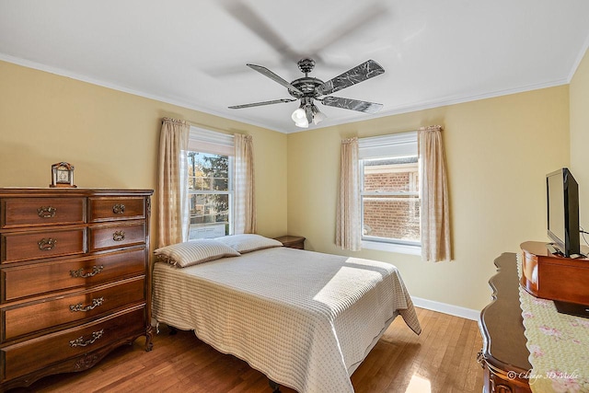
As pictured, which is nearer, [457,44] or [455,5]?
[455,5]

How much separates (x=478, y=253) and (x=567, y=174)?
6.95 feet

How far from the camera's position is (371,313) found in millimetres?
2141

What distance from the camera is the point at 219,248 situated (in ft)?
9.86

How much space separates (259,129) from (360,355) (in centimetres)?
336

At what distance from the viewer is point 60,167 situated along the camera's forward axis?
2178 mm

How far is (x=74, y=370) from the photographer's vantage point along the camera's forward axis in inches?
79.0

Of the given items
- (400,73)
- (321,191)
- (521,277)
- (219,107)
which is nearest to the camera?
(521,277)

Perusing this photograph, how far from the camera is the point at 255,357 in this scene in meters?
1.87

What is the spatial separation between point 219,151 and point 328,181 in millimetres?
1676

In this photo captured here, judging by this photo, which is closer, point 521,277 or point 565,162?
point 521,277

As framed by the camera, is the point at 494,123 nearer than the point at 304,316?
No

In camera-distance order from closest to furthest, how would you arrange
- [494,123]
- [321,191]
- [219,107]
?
[494,123]
[219,107]
[321,191]

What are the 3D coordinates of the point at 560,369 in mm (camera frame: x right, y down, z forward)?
(718, 466, 733)

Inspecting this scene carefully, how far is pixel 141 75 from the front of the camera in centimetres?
254

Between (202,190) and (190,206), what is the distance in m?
0.29

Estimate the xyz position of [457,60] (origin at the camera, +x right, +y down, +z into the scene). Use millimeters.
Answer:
(1354, -1129, 2256)

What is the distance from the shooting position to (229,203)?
12.8 feet

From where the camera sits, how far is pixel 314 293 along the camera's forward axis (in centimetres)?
200

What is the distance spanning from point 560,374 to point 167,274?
277 centimetres

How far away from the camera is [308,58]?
2.20m

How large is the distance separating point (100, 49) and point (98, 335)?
87.7 inches

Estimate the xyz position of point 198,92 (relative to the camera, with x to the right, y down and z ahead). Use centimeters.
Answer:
(-105, -114, 297)
